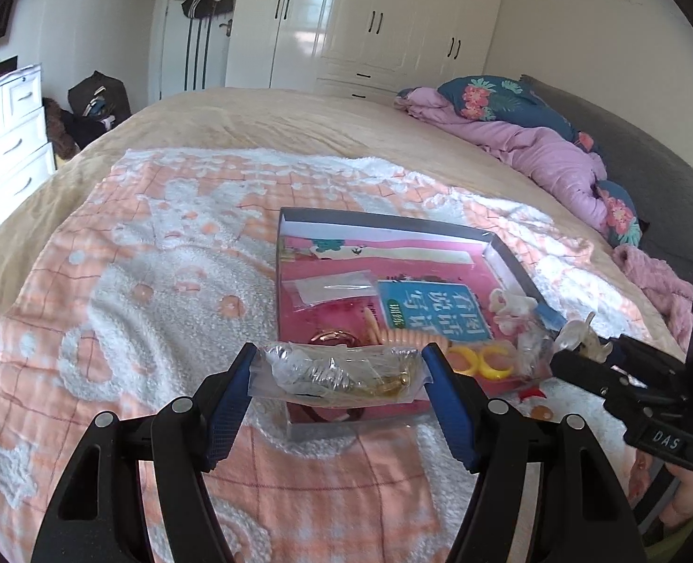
For the log: distance between the shallow grey-rimmed box located at [386, 221] and the pink quilt located at [527, 143]?
=> That's roughly 1095 millimetres.
How far does the pink quilt located at [527, 143] lie from the point of view of this shot?
=> Somewhere near 962 millimetres.
Quick one: depth of the shallow grey-rimmed box located at [386, 221]?
=> I'd estimate 338 millimetres.
From this vantage point, how far off is the surface at [367, 94]?
=> Estimated at 2205 millimetres.
